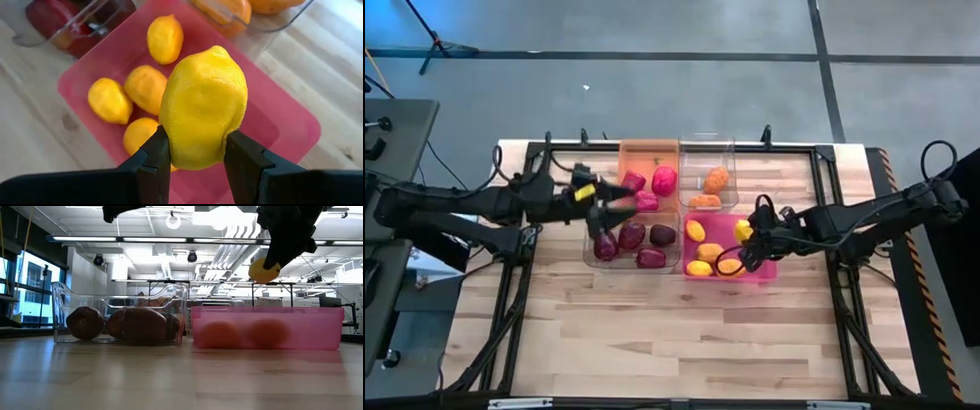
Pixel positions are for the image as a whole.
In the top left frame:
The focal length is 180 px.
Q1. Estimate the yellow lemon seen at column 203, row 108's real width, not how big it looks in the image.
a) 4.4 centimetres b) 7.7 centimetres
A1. a) 4.4 centimetres

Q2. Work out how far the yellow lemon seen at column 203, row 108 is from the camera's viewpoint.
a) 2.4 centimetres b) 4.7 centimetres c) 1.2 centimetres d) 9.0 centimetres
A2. d) 9.0 centimetres

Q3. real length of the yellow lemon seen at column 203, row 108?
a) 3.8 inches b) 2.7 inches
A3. b) 2.7 inches

